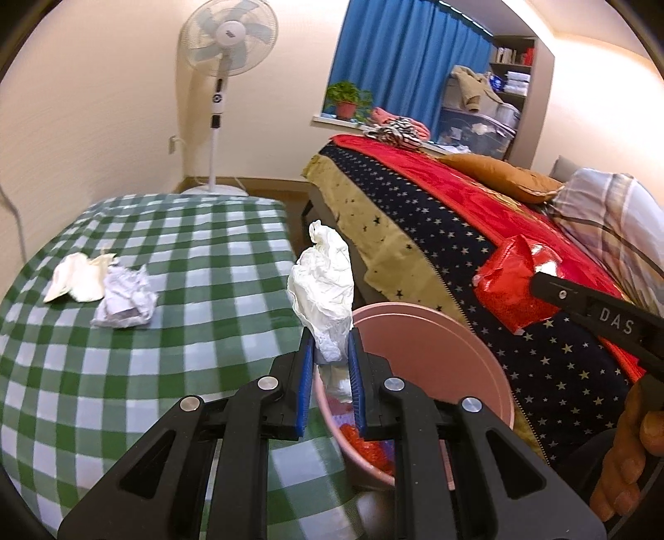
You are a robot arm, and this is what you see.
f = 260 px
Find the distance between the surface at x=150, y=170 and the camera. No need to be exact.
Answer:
Approximately 76 cm.
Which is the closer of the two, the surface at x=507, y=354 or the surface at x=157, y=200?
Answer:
The surface at x=507, y=354.
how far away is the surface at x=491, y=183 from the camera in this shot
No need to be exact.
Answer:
Approximately 70 cm.
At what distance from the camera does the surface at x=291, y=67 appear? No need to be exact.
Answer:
Approximately 108 cm.
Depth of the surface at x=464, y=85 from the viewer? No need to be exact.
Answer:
Approximately 156 cm.
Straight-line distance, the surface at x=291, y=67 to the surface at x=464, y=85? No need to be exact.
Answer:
Approximately 154 cm.
